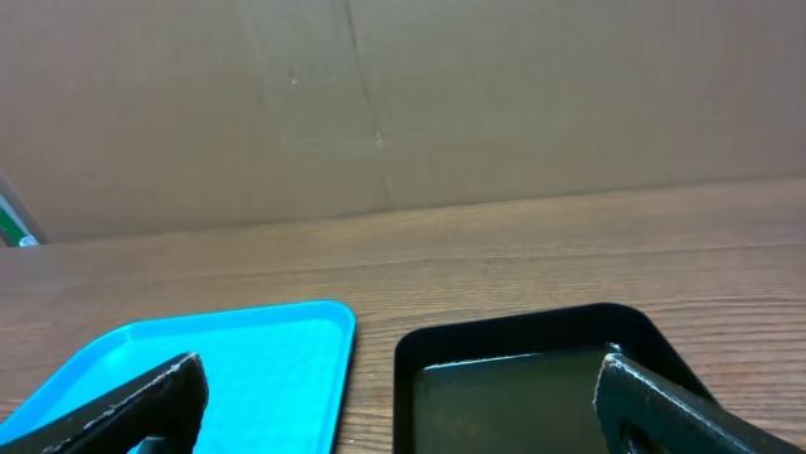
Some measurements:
side offset from the fingertips to the blue tray @ 253,353:
14.4 cm to the left
tool tip to the blue tray @ 253,353 along axis:
23.7 cm
fingertip-to-black glossy tray @ 529,367 distance:
25.9 cm
